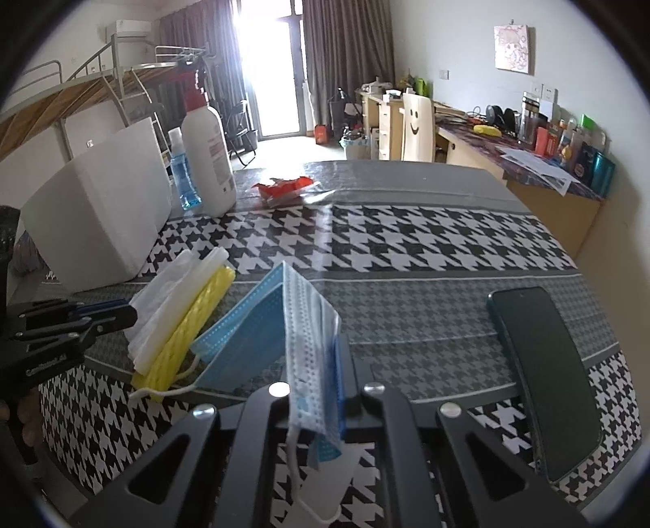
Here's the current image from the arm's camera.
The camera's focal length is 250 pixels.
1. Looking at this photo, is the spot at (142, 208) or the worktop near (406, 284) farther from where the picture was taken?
The spot at (142, 208)
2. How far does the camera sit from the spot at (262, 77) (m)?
Approx. 2.673 metres
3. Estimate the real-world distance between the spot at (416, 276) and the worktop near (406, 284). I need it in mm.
Approx. 14 millimetres
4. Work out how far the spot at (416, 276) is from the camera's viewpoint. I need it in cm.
Approx. 20.7 centimetres
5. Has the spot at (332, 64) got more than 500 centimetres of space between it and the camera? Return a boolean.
False
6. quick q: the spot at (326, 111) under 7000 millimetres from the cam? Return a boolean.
True
